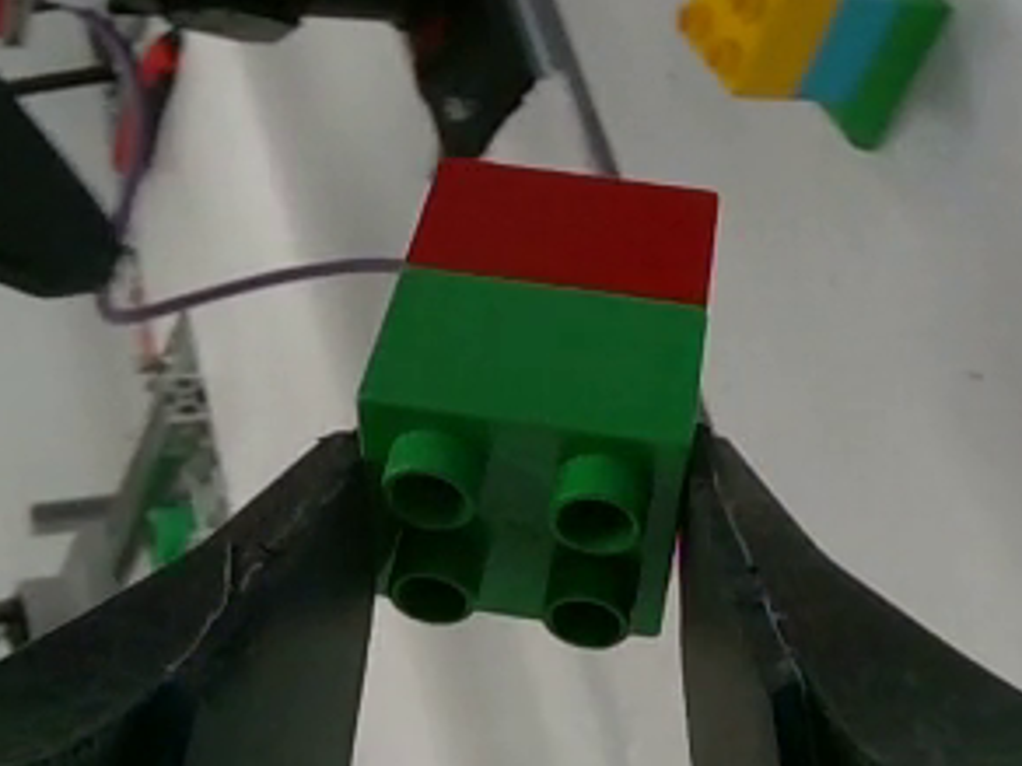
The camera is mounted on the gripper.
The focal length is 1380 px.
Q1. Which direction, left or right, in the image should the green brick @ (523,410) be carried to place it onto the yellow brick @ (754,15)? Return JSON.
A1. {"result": "right"}

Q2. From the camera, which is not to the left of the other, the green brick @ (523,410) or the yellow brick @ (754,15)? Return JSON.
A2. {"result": "the yellow brick"}

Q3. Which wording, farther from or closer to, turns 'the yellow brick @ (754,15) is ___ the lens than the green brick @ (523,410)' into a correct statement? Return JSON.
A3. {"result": "farther from"}

